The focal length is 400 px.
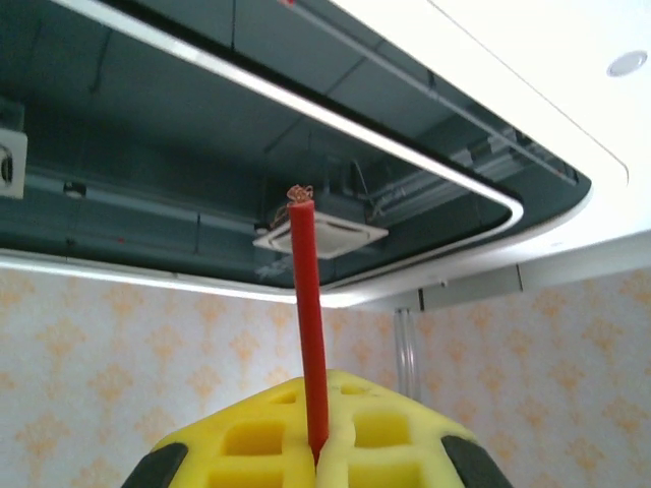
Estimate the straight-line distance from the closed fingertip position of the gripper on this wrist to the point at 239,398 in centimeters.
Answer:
65.2

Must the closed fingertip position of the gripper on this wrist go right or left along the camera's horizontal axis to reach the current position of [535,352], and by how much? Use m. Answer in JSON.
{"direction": "right", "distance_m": 0.394}

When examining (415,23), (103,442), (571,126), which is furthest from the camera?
(571,126)

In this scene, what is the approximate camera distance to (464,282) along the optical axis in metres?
4.264

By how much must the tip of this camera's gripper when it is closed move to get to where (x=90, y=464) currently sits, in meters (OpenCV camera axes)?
(-0.313, 0.262, 0.442)

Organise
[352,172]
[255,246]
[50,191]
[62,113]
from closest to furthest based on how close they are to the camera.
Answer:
[62,113] → [50,191] → [352,172] → [255,246]

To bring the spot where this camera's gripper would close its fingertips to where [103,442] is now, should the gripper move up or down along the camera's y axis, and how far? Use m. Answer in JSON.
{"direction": "down", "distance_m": 0.241}

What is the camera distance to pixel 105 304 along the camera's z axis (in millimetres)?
596

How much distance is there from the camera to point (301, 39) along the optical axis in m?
2.302

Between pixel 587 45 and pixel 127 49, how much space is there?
7.989 feet

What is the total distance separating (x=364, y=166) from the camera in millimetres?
3673

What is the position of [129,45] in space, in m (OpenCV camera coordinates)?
(-1.158, -1.213, 2.405)

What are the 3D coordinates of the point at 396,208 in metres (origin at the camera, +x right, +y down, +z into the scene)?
(0.662, -0.316, 3.507)

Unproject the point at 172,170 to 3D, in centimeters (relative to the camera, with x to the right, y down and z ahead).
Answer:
(-124.2, -62.7, 334.5)

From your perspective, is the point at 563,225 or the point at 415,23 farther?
the point at 563,225

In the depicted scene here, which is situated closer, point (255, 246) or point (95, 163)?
point (95, 163)

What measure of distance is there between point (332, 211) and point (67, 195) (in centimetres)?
210.4

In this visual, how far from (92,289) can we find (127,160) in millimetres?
2904

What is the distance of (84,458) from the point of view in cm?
53.4

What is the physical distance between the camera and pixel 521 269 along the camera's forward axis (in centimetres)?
386.2

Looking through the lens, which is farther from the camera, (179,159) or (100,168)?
(179,159)

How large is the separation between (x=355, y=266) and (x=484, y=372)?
360.5 centimetres

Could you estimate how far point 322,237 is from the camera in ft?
11.748

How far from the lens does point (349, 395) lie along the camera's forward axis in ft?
0.260

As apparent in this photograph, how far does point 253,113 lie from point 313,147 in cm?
63.1

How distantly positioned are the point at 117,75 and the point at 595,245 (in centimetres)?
401.6

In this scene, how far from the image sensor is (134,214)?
3427 millimetres
